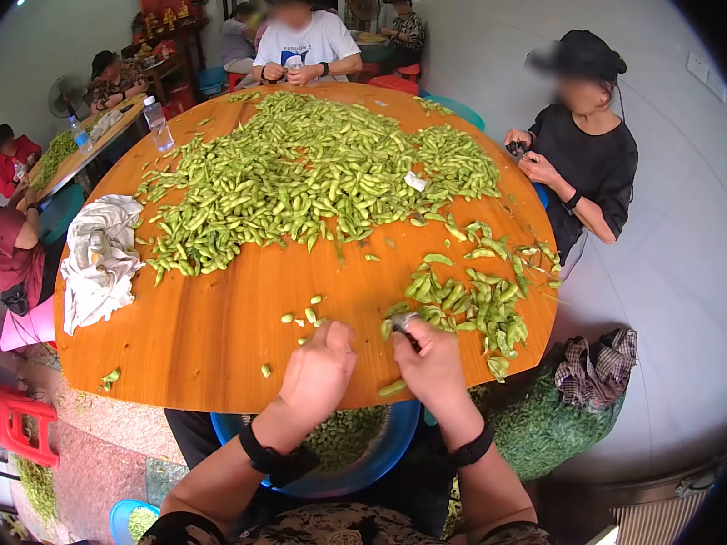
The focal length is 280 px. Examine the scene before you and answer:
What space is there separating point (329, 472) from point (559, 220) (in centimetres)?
95.9

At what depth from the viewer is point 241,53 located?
1.746 meters

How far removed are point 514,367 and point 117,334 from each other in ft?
2.129

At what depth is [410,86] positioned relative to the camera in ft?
5.888

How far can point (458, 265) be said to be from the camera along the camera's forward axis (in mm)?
464

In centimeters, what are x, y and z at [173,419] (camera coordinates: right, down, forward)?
(-35.7, 28.4, 38.7)

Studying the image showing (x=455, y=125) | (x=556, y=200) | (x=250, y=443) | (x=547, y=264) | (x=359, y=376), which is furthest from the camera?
(x=455, y=125)

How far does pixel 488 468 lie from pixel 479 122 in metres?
1.806

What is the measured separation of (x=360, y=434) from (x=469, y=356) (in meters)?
0.326

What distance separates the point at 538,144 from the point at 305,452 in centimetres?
108.6

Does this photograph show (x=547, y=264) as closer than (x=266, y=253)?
No

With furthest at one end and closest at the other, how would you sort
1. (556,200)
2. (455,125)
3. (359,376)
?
(455,125), (556,200), (359,376)

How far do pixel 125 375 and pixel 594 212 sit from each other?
111.6cm

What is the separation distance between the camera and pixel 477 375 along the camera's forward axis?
366mm

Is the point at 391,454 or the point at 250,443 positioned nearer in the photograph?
the point at 250,443

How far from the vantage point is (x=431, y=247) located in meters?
0.481

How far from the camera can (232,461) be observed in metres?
0.232

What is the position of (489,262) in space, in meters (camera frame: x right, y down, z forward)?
(0.232, -0.018, 0.476)

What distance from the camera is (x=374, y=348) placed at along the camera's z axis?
377 mm

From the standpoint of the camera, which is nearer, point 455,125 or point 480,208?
point 480,208

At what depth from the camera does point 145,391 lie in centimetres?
29.0

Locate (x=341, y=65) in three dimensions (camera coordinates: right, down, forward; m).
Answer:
(-0.074, -0.850, 0.916)

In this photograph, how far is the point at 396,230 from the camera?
495 millimetres
